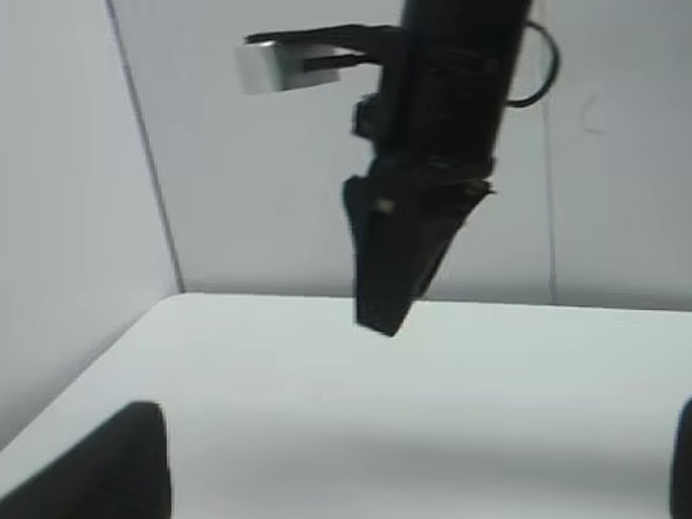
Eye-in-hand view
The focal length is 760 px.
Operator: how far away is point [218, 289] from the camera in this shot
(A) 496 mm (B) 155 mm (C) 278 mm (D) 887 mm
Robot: D
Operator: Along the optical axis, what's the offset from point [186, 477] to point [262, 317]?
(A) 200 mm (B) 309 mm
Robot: A
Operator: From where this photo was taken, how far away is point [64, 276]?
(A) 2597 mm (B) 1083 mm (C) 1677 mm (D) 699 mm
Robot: D
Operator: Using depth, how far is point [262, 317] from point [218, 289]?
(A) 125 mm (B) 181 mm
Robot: A
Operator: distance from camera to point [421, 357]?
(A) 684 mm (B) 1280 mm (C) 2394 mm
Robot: A
